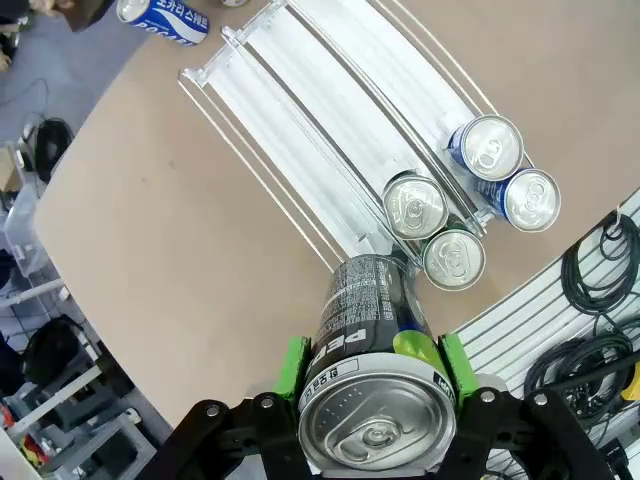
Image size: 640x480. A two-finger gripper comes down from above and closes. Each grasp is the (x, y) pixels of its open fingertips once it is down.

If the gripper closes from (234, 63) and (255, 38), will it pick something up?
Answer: No

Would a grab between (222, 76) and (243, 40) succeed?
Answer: No

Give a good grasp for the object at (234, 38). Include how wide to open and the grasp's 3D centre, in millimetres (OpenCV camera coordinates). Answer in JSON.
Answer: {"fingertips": [[225, 52], [238, 27]], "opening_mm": 36, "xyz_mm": [-110, -258, 401]}

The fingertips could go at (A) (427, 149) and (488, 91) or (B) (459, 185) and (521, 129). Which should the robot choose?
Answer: B

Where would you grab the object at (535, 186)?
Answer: [[477, 196], [528, 151]]

